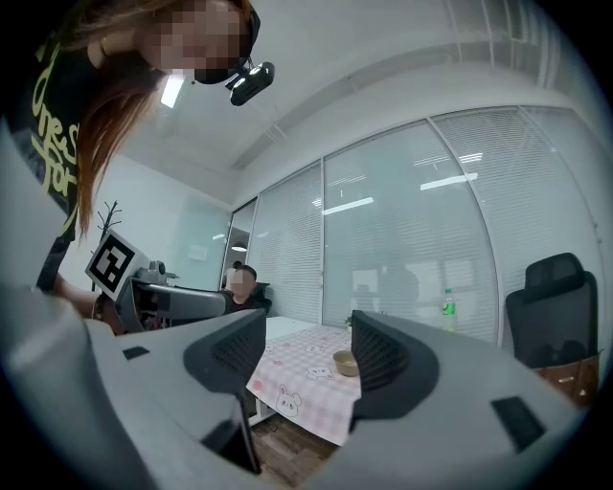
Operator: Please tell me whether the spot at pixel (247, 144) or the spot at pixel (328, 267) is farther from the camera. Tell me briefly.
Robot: The spot at pixel (247, 144), I'd say.
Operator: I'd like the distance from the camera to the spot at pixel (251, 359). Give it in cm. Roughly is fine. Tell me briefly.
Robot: 7 cm or so.
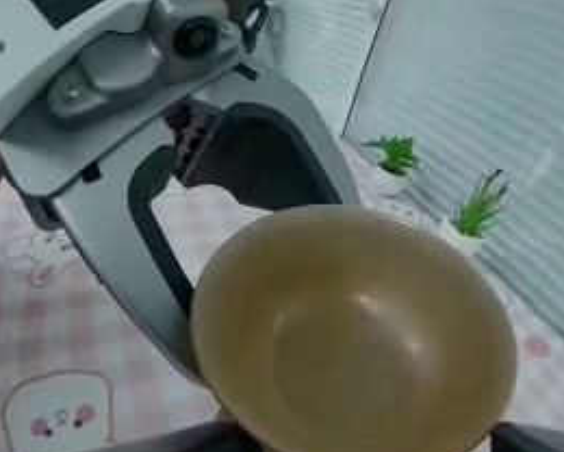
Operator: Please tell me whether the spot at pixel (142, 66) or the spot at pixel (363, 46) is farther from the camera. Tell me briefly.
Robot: The spot at pixel (363, 46), I'd say.
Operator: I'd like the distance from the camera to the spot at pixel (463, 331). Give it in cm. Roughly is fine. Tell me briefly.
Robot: 9 cm or so.
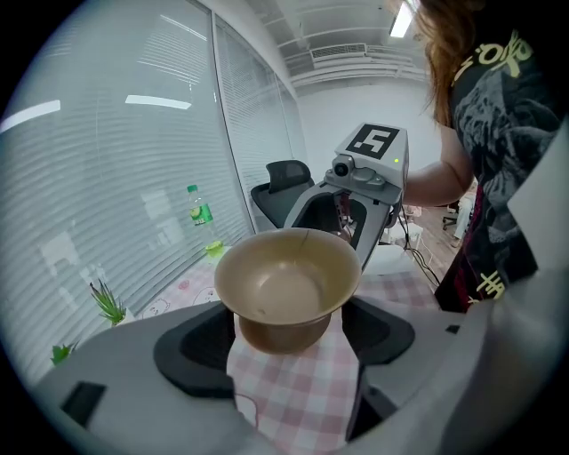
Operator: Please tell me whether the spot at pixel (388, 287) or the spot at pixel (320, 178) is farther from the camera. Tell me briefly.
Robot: The spot at pixel (320, 178), I'd say.
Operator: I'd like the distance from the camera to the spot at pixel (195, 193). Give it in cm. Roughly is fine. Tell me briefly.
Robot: 36 cm or so.
